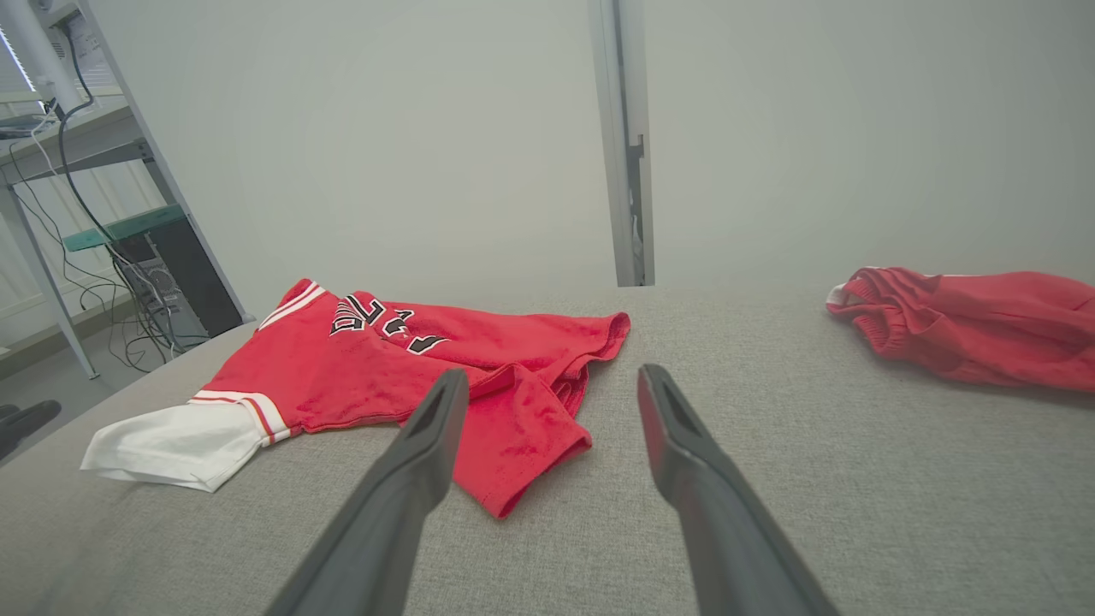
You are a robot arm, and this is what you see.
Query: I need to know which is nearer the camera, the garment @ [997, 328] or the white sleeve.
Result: The garment @ [997, 328] and the white sleeve differ in depth, and the closer of them is the garment.
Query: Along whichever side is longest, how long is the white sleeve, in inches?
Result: Judging from the image, the white sleeve is about 4.8 inches long.
